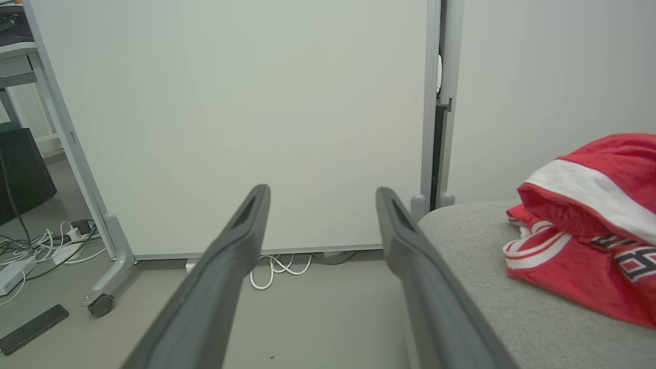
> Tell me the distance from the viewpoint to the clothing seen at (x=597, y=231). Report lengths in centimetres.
From the lens, the clothing seen at (x=597, y=231) is about 24.8 centimeters away.
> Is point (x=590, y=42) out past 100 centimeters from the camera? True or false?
false
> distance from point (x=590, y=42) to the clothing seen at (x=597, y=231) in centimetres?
The segment joining point (x=590, y=42) and the clothing seen at (x=597, y=231) has a length of 61.4 centimeters.
